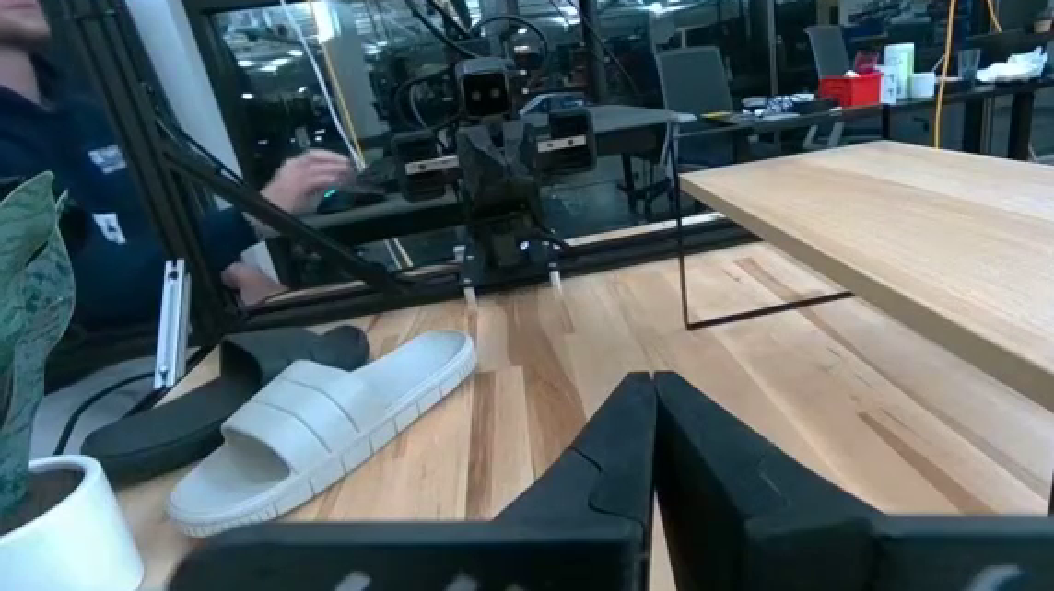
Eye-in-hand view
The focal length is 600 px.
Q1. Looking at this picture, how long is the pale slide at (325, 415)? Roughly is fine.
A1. I'd guess 25 cm.

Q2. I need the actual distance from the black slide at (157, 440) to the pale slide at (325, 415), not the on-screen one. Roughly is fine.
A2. About 16 cm.

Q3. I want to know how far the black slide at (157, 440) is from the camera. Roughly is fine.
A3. I'd say 46 cm.

